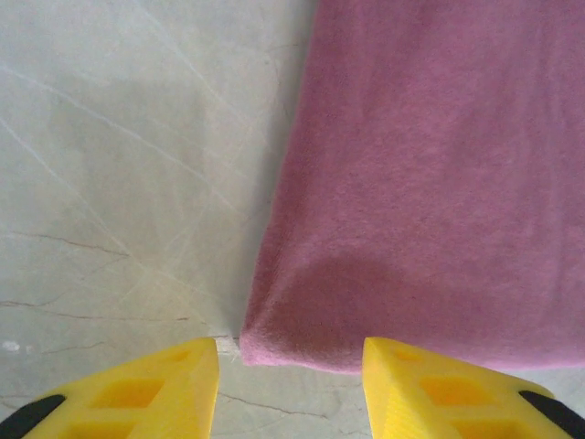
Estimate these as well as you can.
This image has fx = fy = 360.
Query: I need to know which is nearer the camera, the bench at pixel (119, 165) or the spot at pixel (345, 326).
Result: bench at pixel (119, 165)
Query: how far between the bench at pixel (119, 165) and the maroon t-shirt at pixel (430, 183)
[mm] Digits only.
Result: 86
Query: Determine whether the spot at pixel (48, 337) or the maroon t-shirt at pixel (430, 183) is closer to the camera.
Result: spot at pixel (48, 337)
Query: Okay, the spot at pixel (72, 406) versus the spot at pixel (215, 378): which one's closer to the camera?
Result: spot at pixel (72, 406)
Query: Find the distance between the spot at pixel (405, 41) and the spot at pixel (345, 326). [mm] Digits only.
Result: 83
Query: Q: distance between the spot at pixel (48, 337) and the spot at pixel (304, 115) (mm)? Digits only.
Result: 83
